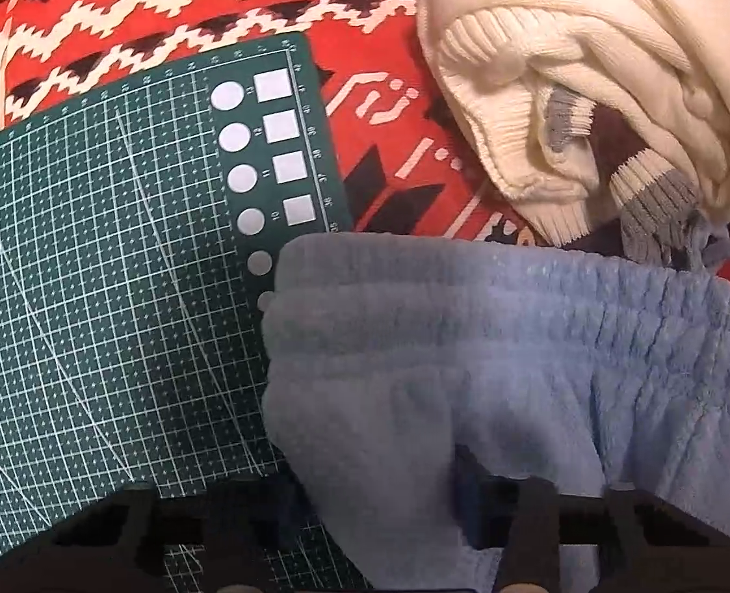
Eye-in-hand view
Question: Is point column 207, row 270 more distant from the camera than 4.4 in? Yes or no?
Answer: Yes.

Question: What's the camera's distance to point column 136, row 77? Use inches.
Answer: About 7.1 in from the camera.

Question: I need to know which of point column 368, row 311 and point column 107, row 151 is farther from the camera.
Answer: My answer is point column 107, row 151.

